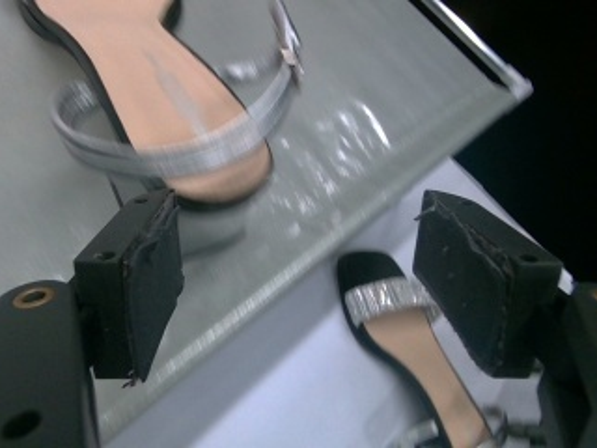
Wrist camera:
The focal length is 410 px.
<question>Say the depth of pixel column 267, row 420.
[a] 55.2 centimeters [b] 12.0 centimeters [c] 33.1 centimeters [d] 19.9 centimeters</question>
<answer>[c] 33.1 centimeters</answer>
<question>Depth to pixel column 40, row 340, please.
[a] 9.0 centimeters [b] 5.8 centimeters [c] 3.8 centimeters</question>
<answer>[b] 5.8 centimeters</answer>
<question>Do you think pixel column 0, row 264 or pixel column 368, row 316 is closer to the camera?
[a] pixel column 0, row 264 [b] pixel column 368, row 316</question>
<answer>[a] pixel column 0, row 264</answer>
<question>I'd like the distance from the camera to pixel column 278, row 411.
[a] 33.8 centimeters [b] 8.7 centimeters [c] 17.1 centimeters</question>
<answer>[a] 33.8 centimeters</answer>
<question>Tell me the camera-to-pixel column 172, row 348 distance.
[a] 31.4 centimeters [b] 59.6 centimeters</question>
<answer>[a] 31.4 centimeters</answer>
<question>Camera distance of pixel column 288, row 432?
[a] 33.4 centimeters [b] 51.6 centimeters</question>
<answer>[a] 33.4 centimeters</answer>
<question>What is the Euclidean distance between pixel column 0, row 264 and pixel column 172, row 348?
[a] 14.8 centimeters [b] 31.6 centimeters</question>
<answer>[a] 14.8 centimeters</answer>
